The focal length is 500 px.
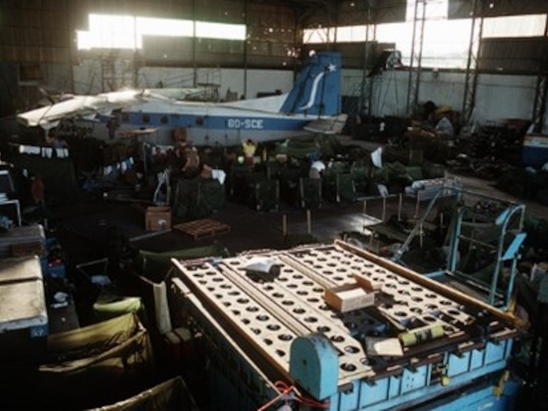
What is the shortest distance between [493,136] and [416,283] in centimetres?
2226

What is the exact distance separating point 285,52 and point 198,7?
7.64 meters

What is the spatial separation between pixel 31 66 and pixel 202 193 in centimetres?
1843

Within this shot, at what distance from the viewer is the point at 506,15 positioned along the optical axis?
24645 mm

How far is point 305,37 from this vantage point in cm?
3817

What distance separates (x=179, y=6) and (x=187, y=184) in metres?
22.3

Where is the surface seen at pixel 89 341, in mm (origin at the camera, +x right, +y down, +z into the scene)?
(-1774, 1312, 4897)

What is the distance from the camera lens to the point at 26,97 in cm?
2716

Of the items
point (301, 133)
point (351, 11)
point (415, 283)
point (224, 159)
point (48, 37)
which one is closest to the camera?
point (415, 283)

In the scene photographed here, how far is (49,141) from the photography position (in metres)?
17.3

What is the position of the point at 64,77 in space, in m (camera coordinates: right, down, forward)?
(-11.79, -7.21, 28.65)

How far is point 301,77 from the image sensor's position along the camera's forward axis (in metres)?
20.7

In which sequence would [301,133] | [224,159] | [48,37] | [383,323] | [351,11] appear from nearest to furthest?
[383,323]
[224,159]
[301,133]
[48,37]
[351,11]

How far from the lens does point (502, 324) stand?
134 inches

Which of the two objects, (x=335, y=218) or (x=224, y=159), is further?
(x=224, y=159)

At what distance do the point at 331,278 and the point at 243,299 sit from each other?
78cm

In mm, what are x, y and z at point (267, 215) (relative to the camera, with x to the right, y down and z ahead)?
(-198, 292, 14817)

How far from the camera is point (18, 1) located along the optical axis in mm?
26234

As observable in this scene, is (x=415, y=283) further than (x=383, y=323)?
Yes

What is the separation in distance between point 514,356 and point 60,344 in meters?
3.88

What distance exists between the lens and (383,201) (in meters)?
16.7

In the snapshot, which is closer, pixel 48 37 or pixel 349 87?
pixel 48 37

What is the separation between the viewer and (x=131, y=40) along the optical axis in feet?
103
